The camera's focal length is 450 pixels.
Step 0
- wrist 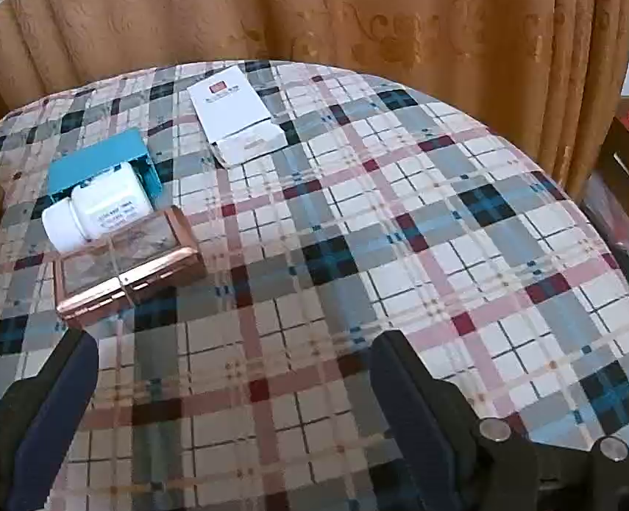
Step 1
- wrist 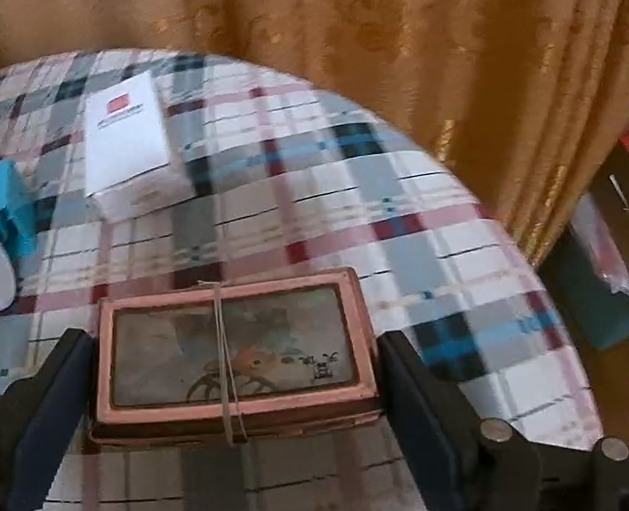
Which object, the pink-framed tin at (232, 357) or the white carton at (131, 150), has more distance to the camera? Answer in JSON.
{"result": "white carton"}
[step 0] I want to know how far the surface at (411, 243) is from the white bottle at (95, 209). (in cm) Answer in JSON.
{"result_cm": 15.5}
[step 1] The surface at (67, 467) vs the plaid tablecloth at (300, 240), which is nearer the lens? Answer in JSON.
{"result": "surface at (67, 467)"}
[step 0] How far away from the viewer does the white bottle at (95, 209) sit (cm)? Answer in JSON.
{"result_cm": 20.8}
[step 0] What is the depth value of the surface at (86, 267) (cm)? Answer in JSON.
{"result_cm": 19.8}
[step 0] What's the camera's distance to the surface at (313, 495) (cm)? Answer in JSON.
{"result_cm": 13.5}
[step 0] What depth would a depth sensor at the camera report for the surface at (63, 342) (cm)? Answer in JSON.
{"result_cm": 9.5}
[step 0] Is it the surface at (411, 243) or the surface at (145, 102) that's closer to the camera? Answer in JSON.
{"result": "surface at (411, 243)"}
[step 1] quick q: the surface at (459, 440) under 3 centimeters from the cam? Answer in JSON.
{"result": false}
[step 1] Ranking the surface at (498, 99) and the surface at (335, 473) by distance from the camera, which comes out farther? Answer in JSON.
{"result": "surface at (498, 99)"}
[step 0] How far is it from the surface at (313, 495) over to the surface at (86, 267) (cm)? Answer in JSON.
{"result_cm": 14.7}
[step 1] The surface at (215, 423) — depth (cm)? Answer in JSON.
{"result_cm": 9.8}
